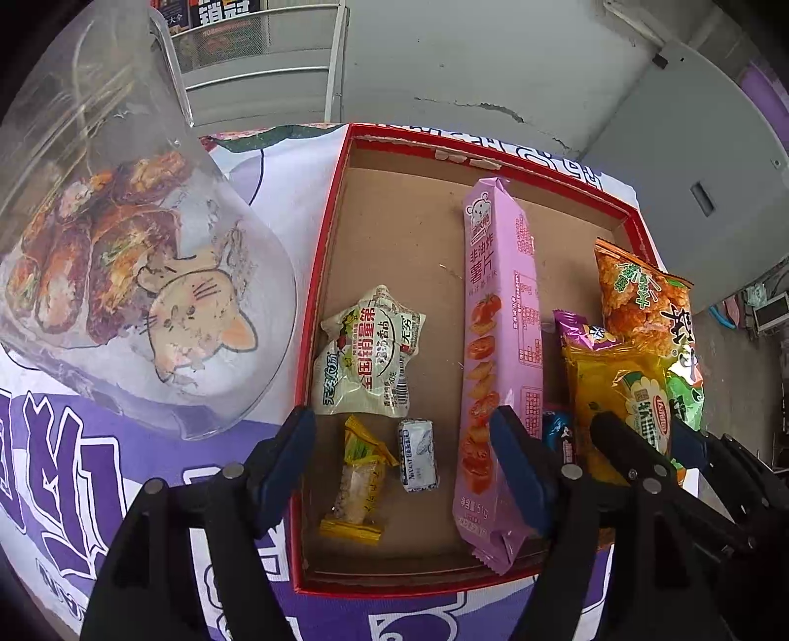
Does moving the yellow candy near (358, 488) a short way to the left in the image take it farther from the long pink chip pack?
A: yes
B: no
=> A
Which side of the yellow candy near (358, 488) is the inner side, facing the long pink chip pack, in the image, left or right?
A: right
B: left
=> A
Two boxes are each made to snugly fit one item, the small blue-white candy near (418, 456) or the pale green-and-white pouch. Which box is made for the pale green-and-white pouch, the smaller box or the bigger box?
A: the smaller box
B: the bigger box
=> B
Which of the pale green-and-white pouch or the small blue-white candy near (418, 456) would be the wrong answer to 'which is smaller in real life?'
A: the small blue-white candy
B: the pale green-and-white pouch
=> B
